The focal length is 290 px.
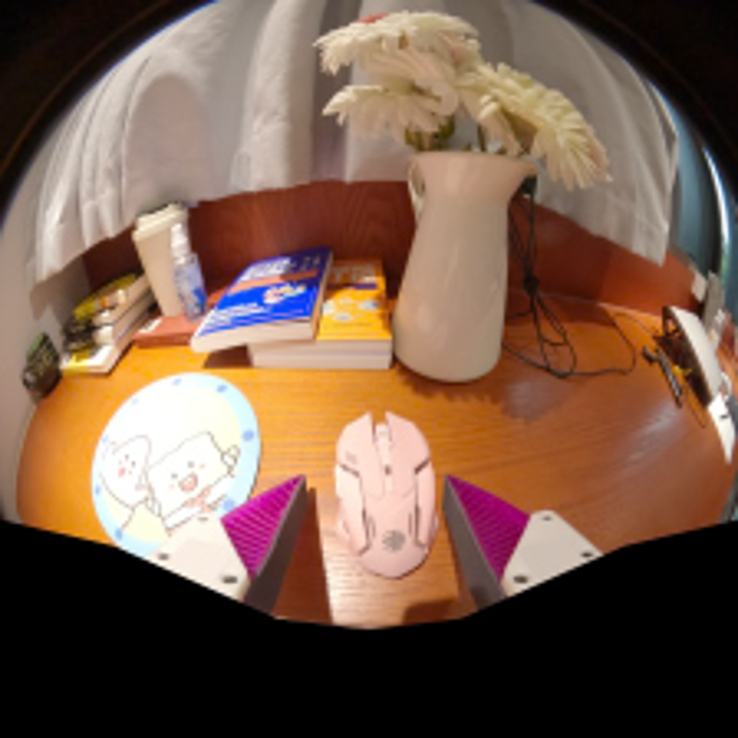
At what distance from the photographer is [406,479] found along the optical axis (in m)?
0.170

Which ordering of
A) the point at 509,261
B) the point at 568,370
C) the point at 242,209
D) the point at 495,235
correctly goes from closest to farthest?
1. the point at 495,235
2. the point at 568,370
3. the point at 242,209
4. the point at 509,261

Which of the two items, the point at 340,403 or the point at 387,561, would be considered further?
the point at 340,403

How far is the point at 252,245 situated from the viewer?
1.339 ft

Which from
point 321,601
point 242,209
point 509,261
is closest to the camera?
point 321,601

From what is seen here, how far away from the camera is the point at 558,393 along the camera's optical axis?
27.2cm

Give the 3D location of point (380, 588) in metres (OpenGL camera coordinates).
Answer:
(0.007, -0.141, -0.144)

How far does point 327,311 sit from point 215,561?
0.280 meters

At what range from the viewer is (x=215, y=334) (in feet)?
0.887

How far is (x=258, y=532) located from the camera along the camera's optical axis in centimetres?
9.4

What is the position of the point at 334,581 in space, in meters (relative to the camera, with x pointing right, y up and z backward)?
(-0.023, -0.138, -0.147)

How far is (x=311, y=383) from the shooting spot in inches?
11.25

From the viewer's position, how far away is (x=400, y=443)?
19.2 centimetres

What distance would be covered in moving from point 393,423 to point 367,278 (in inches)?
9.22

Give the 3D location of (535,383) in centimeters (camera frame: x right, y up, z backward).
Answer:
(18.5, -1.7, -28.5)

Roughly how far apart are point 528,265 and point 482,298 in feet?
0.345

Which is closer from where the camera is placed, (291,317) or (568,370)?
(291,317)

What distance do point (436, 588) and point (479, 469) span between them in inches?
4.06

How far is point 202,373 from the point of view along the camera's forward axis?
0.963 ft

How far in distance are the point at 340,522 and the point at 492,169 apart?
0.877ft

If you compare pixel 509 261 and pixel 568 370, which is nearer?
pixel 568 370

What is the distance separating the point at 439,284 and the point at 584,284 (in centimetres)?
44.1

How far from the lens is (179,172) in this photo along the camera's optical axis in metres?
0.248
